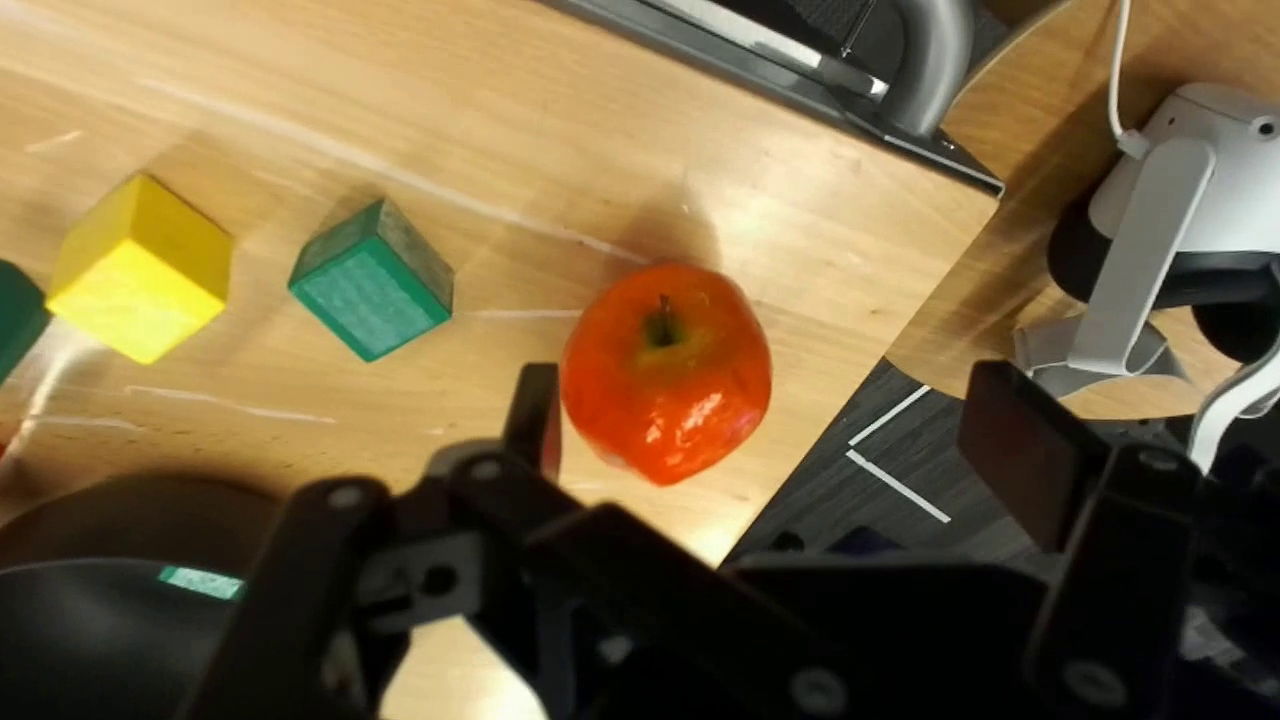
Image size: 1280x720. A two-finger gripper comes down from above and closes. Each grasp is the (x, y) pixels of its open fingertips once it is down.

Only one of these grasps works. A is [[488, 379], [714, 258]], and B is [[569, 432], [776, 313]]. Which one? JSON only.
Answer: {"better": "B", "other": "slips"}

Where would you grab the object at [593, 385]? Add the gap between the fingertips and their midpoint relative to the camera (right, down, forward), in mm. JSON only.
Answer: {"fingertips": [[567, 432], [780, 318]], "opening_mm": 90, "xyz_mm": [10, 5, 269]}

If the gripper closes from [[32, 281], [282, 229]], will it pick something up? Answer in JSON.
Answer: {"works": true}

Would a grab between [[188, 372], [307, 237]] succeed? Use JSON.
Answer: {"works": false, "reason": "slips"}

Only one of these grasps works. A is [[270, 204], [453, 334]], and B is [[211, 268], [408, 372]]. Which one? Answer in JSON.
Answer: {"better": "A", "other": "slips"}

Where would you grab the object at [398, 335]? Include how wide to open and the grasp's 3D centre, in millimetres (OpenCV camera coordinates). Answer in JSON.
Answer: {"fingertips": [[320, 186], [428, 340]], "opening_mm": 71, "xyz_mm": [-95, -34, 266]}

